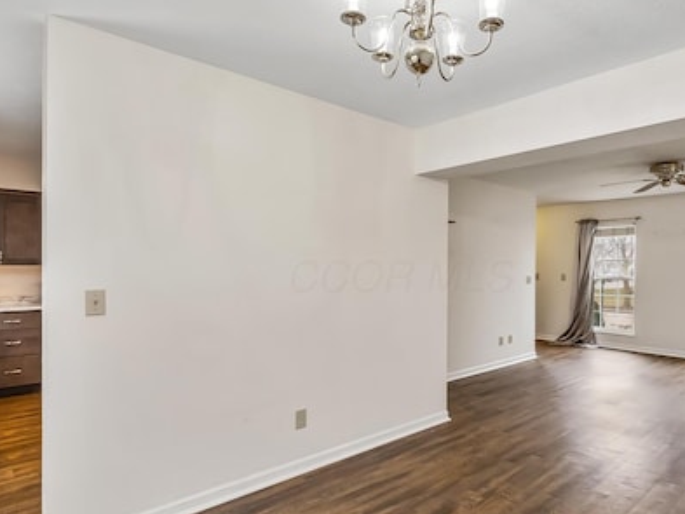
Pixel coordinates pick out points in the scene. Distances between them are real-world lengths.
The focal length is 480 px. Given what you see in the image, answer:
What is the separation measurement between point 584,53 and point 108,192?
98.9 inches

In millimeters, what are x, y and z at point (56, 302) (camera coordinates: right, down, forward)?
(-1310, 218, 2396)

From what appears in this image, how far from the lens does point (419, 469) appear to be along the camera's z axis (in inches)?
122

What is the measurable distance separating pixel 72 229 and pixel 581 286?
7425mm

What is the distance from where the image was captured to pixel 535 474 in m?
2.93

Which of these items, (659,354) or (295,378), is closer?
(295,378)

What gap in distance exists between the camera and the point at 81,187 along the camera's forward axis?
2.46m

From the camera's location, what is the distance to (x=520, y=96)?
3.02 m

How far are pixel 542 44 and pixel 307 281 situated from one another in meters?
1.95

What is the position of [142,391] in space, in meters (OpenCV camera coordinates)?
(-1.02, 0.70, 2.60)

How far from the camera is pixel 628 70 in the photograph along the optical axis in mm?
2481

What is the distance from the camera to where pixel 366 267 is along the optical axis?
3.53 metres

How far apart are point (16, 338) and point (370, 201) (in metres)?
3.91

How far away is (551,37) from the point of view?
2.24 metres

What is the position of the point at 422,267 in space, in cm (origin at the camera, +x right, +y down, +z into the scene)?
(68, 9, 390)

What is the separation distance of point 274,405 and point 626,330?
6.56 m

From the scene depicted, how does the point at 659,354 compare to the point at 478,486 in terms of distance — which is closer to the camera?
the point at 478,486

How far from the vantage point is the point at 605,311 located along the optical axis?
7.50 m

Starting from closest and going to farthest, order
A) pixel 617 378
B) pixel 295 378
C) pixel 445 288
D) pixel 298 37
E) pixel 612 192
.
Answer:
pixel 298 37 < pixel 295 378 < pixel 445 288 < pixel 617 378 < pixel 612 192

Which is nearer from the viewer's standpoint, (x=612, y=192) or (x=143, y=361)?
(x=143, y=361)

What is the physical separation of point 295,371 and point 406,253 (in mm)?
1305

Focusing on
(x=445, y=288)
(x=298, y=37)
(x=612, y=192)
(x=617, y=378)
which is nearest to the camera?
(x=298, y=37)

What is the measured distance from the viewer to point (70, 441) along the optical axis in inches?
95.1
